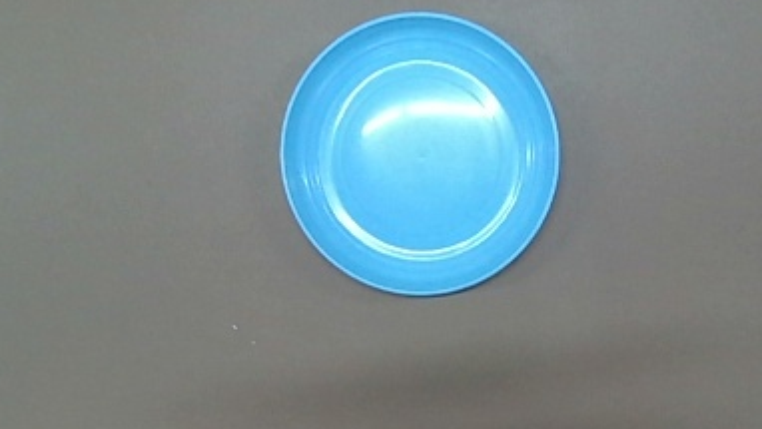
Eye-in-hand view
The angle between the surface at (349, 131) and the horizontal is 5 deg.
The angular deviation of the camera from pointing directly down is 6 deg.
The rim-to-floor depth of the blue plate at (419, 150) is 1.5cm.
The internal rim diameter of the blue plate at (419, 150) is 18.5cm.
